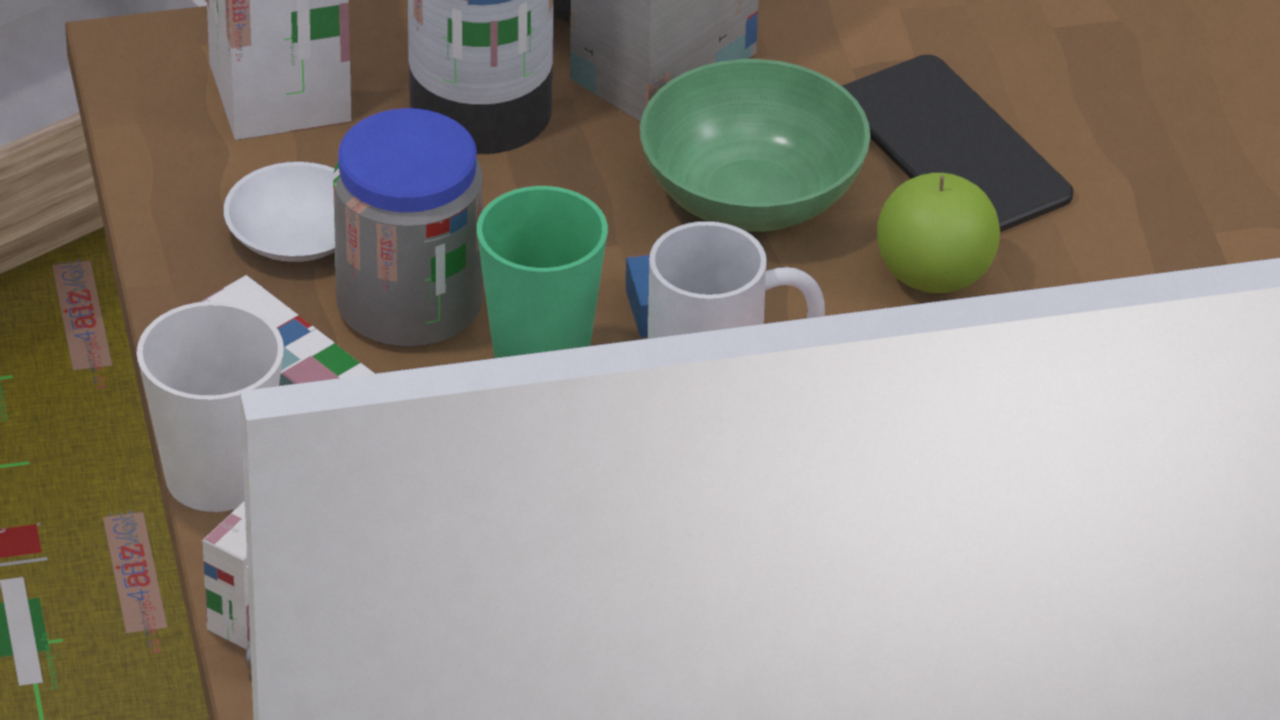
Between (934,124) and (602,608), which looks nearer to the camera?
(602,608)

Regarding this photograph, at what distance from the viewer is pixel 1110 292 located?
266.8 cm

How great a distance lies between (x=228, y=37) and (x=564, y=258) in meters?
0.278

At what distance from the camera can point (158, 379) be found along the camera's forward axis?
10.512 feet

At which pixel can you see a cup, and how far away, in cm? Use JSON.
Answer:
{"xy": [541, 269], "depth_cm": 320.8}

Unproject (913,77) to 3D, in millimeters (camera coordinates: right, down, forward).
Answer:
(169, -175, 3505)

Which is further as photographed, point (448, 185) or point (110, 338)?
point (110, 338)

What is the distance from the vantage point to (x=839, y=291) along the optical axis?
336.7cm

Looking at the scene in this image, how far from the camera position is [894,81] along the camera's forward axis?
350.1 cm

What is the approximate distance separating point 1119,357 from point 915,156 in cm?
77.8

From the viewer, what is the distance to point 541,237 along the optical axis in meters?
3.280

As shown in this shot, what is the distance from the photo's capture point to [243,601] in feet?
10.204

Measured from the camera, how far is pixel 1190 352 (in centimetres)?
269.0

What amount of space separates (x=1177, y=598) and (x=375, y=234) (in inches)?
25.64

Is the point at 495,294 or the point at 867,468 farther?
the point at 495,294

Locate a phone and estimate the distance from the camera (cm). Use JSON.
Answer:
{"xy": [957, 138], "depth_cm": 346.2}

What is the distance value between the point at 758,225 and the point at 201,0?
1274mm

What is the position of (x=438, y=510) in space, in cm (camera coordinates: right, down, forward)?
(-9.5, 7.1, 265.6)

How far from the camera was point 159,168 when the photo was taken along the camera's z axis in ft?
11.288
